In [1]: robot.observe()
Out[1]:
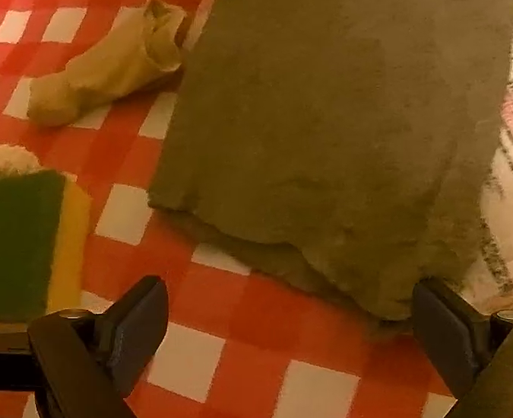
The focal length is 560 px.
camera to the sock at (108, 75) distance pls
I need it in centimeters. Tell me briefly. The depth is 28.0 cm.
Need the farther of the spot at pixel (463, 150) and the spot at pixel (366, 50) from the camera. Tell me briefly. The spot at pixel (366, 50) sits farther back.
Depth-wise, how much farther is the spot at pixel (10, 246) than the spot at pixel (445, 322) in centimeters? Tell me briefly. The spot at pixel (10, 246) sits 12.8 cm further back.
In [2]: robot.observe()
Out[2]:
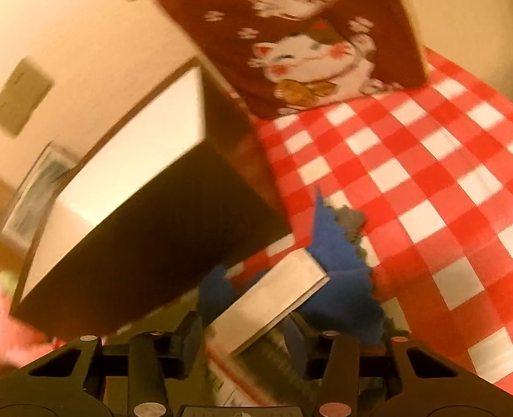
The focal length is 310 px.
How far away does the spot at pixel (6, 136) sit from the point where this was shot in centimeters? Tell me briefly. I'd say 51.5 cm.
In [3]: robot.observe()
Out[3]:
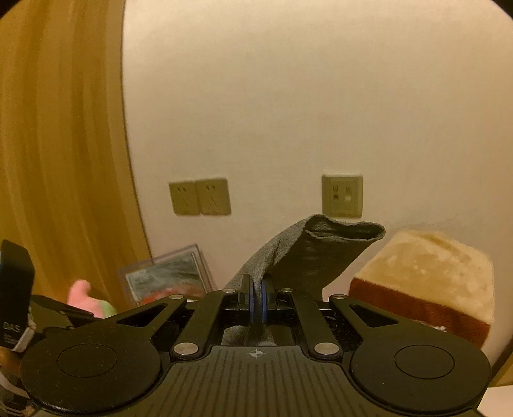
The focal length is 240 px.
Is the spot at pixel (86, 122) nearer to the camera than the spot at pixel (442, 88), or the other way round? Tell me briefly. The closer one is the spot at pixel (442, 88).
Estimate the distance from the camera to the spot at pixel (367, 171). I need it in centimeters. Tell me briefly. Depth: 43.1 cm.
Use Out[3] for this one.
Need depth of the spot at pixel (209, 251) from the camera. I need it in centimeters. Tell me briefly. I'd say 62.7 cm.
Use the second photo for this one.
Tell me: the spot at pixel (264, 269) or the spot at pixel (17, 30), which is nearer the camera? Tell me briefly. Looks like the spot at pixel (264, 269).
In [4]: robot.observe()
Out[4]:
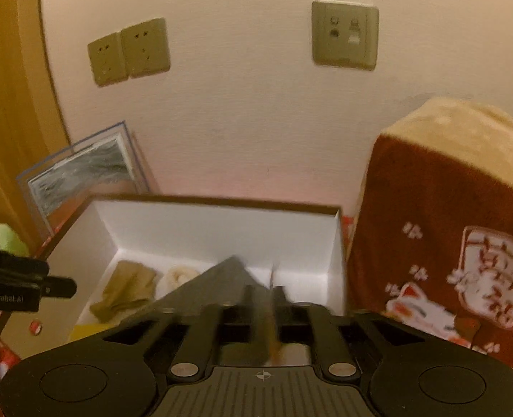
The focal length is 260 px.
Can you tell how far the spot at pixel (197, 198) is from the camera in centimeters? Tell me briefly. The depth is 31.0 cm.
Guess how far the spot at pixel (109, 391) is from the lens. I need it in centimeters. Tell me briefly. Its depth is about 4.2 cm.
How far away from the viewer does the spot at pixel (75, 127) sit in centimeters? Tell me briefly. It's 46.9 cm away.
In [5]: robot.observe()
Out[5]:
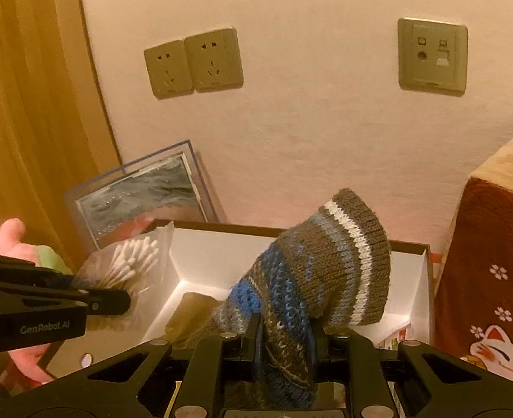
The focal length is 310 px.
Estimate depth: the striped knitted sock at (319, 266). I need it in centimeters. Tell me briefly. Estimated at 12.3 cm.
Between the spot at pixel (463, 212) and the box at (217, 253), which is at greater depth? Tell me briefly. It's the box at (217, 253).
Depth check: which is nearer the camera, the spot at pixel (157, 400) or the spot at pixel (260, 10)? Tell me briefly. The spot at pixel (157, 400) is closest.
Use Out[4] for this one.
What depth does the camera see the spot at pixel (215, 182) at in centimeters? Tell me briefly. The spot at pixel (215, 182) sits about 47.5 cm away.
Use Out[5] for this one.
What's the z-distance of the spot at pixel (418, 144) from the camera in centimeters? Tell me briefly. The spot at pixel (418, 144) sits about 37.1 cm away.
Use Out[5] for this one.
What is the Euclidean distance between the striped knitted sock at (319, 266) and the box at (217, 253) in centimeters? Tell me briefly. Roughly 29.1 cm.
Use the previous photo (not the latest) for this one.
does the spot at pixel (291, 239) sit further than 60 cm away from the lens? no
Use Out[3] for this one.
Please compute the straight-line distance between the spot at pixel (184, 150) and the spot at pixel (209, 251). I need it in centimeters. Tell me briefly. ~27.0 cm
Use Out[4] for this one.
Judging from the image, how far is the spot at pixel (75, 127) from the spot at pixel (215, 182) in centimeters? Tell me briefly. Roughly 34.8 cm in a straight line.
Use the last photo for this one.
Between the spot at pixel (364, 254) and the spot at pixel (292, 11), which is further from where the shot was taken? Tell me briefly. Probably the spot at pixel (292, 11).
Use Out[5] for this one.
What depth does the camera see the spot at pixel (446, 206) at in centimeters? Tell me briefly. Maybe 39.3 cm.
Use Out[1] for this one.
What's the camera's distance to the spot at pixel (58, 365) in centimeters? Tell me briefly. Estimated at 8.1 cm.
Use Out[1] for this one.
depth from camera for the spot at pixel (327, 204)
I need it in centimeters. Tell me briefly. Its depth is about 20.6 cm.
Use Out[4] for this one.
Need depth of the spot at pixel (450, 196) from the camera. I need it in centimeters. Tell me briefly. Looks like 14.7 cm.
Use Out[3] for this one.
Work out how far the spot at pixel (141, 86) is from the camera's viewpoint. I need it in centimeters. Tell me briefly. Close to 52.7 cm.
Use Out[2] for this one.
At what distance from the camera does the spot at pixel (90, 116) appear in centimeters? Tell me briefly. I'd say 54.1 cm.
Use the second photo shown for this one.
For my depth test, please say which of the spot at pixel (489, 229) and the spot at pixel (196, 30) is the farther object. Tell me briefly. The spot at pixel (196, 30).
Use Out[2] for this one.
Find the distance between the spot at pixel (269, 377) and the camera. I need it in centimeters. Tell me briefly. Maybe 16.4 cm.
